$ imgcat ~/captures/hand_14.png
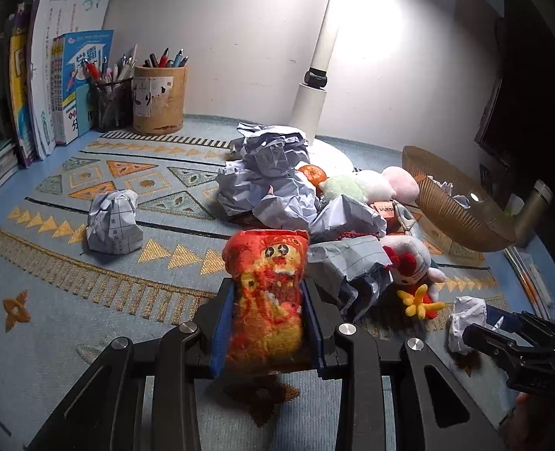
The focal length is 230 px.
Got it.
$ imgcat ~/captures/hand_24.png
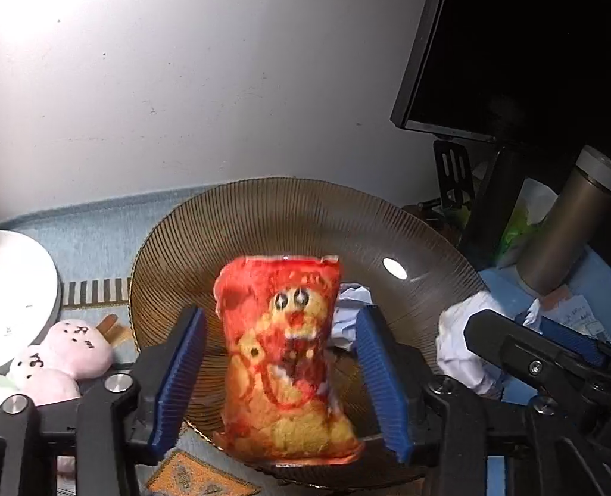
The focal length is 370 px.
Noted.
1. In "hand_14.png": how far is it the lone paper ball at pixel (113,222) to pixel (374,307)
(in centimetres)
~21.8 centimeters
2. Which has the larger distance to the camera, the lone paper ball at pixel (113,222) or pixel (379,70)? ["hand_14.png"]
pixel (379,70)
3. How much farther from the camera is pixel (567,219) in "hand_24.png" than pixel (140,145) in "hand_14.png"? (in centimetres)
6.9 centimeters
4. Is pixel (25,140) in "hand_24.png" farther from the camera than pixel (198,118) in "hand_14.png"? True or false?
false
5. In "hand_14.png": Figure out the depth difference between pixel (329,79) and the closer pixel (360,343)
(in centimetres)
~29.5 centimeters
